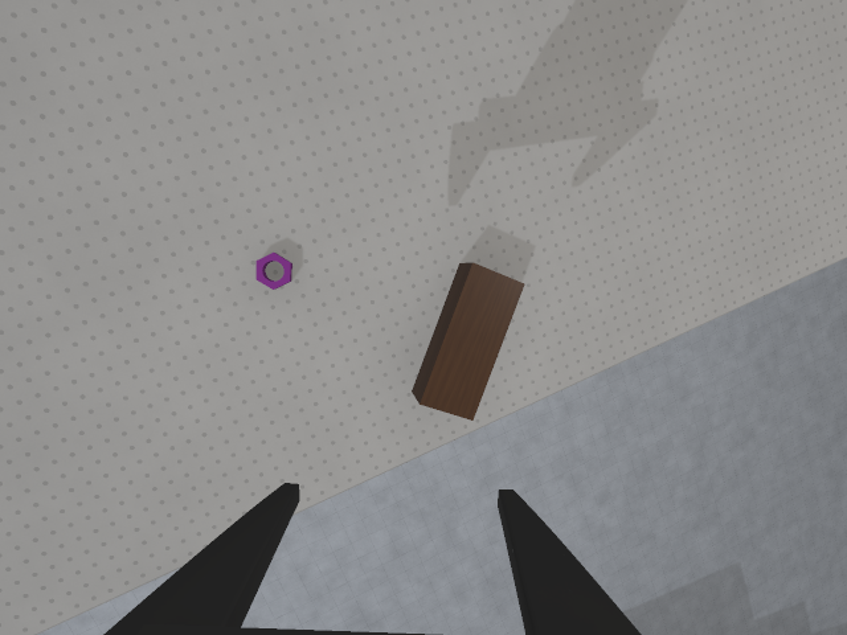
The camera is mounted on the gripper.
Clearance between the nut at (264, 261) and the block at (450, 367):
3.9 inches
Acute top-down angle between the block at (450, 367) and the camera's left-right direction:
69°
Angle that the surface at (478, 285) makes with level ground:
0°
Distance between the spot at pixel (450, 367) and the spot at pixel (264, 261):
5.1 inches
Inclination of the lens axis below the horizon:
76°
